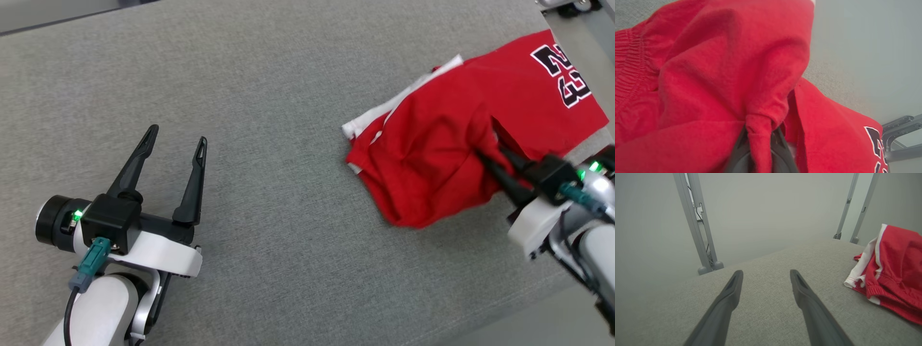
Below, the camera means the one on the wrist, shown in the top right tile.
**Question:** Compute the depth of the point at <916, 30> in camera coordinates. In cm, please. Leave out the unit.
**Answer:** 52.8

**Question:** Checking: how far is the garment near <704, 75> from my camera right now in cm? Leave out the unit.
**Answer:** 10.0

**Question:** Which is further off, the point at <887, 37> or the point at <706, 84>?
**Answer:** point at <887, 37>

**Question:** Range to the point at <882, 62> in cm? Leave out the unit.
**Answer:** 62.1

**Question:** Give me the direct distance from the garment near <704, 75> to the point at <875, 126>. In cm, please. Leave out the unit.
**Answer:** 25.3

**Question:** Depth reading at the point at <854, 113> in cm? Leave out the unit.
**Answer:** 23.2

